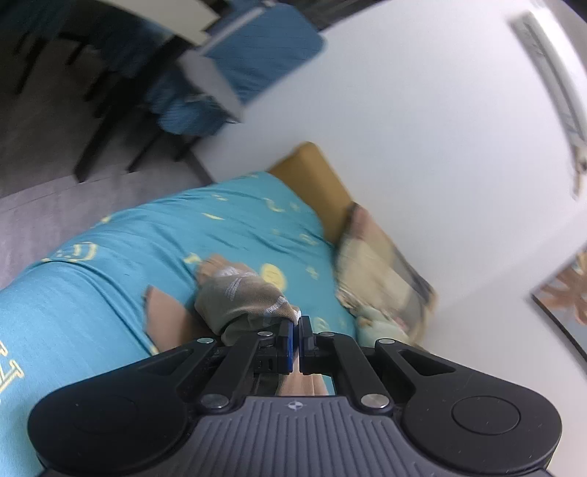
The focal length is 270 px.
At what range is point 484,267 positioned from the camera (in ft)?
4.00

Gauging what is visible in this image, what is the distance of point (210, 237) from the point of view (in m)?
0.45

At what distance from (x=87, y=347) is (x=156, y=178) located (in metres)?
1.02

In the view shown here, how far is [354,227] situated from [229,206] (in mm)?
593

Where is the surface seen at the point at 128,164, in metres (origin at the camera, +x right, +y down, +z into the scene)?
(-0.677, -0.365, 0.904)

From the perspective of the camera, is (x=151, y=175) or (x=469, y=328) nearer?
(x=151, y=175)

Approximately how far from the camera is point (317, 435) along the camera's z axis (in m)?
0.05

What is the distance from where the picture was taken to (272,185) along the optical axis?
892 millimetres

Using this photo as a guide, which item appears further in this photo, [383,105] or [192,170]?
[192,170]

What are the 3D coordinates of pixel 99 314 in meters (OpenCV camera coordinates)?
(-0.202, 0.060, 0.222)

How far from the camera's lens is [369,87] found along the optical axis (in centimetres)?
102.4

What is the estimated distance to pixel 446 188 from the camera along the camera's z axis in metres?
1.12

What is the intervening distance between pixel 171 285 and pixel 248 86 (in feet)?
3.53

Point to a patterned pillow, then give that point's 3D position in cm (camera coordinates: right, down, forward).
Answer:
[381, 278], at (32.8, 9.0, 102.3)

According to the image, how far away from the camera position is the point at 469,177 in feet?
3.55

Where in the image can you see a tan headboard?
(315, 176)

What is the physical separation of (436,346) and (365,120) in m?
1.13

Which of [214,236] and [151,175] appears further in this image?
[151,175]

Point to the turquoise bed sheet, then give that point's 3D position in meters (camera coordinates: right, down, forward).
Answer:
[73,312], at (-0.218, 0.056, 0.196)

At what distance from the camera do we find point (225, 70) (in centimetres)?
101.7
